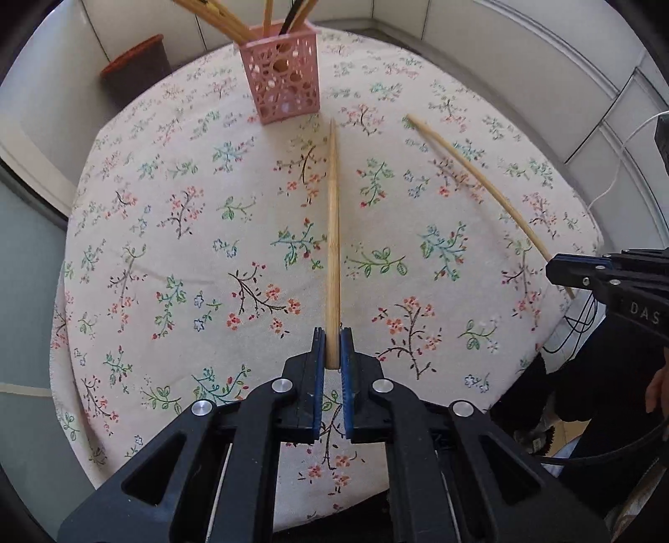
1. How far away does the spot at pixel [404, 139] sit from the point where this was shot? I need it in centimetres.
The spot at pixel [404, 139] sits about 22.8 cm away.
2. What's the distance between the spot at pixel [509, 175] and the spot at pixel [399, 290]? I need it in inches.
Just about 7.5 in.
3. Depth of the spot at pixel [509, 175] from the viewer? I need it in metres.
Looks like 0.217 m.
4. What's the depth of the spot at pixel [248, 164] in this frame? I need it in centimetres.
I'd estimate 21.9 cm.
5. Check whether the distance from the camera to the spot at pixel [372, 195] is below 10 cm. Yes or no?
no
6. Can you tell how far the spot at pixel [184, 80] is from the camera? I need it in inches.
11.2 in from the camera.
